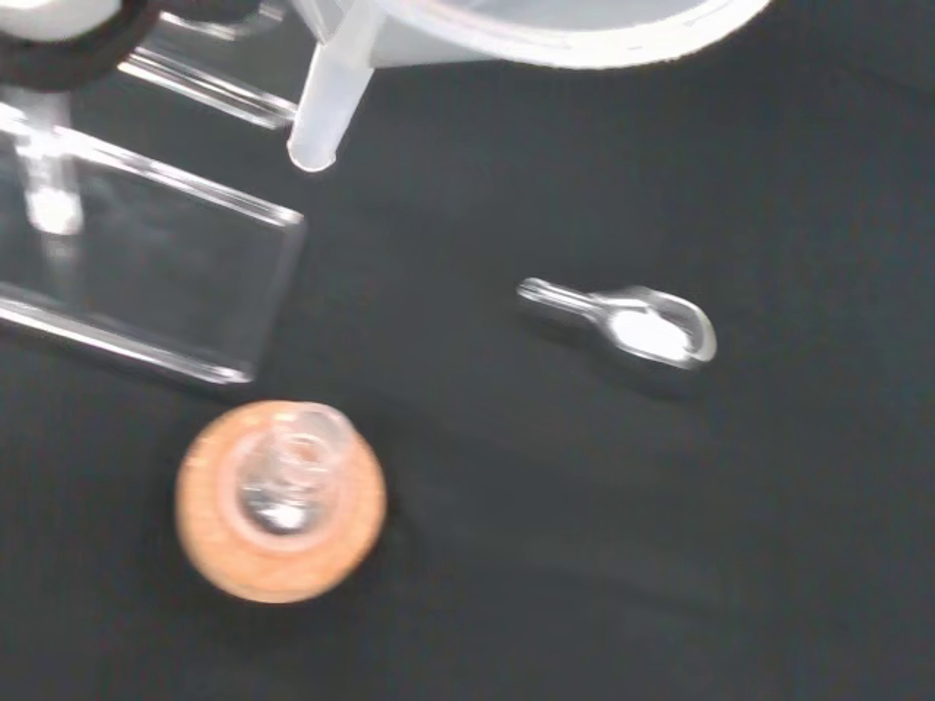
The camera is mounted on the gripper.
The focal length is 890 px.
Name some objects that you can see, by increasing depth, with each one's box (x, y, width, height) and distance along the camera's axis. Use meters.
1. round cork stand: [177, 402, 209, 201]; 0.343 m
2. clear acrylic stand: [0, 91, 304, 293]; 0.408 m

